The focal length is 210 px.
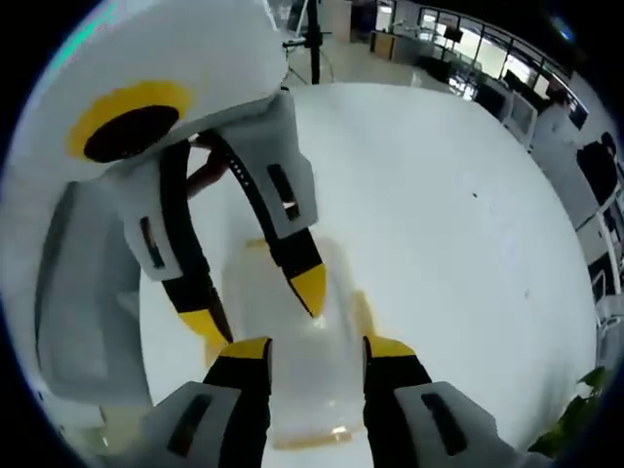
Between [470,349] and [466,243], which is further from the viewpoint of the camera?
[466,243]

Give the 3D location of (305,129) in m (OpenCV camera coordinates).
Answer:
(-0.019, -0.224, 0.375)

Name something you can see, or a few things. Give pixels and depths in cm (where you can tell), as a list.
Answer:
- chair (68, 292)
- yellow latch (360, 313): 21.8 cm
- container (312, 390): 17.9 cm

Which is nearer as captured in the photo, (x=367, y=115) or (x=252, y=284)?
(x=252, y=284)

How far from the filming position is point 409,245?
0.256m

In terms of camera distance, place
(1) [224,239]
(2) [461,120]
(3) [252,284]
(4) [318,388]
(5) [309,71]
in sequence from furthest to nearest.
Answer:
(5) [309,71] > (2) [461,120] > (1) [224,239] > (3) [252,284] > (4) [318,388]

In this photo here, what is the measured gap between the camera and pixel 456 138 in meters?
0.389

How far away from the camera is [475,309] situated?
8.26 inches

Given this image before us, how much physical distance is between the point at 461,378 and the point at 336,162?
37.8 centimetres

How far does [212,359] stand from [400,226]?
0.976 ft

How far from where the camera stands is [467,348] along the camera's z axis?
0.187 metres

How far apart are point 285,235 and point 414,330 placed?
0.202 meters

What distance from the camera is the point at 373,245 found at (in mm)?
256

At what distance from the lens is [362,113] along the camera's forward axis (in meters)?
0.410

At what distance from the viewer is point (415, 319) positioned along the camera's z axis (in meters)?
0.212

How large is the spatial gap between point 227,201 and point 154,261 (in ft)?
0.758

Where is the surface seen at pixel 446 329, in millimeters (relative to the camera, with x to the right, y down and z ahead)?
(163, 111, 203)

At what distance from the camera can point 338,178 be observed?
30.8 centimetres
